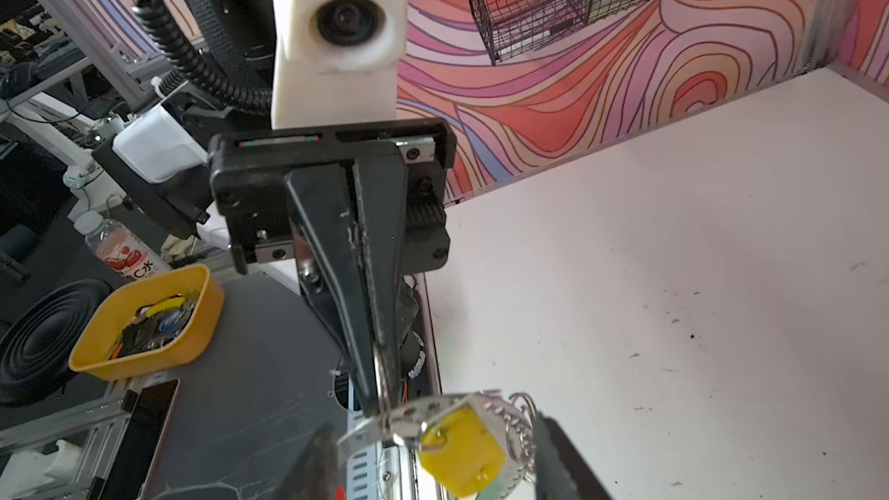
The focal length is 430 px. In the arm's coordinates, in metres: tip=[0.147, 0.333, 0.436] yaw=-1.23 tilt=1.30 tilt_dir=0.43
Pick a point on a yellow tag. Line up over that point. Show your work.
Yellow tag: pixel (460, 457)
Spot straight below the gripper: below the picture
Error right in the picture ≈ -0.002 m
Error up in the picture ≈ 0.011 m
Picture right, in the arm's axes = (cos(yaw), sin(yaw)) = (cos(-1.23), sin(-1.23)) = (0.334, -0.942)
Picture up, in the arm's axes = (-sin(yaw), cos(yaw)) = (0.942, 0.334)
Move = error right × picture right + error up × picture up = -0.002 × (0.334, -0.942) + 0.011 × (0.942, 0.334) = (0.010, 0.006) m
Target = tip + move = (0.147, 0.333) + (0.010, 0.006) = (0.157, 0.339) m
Distance to move = √(0.010² + 0.006²) = 0.012 m
Lined up before moving (within 0.02 m)? 0.012 < 0.02, so yes
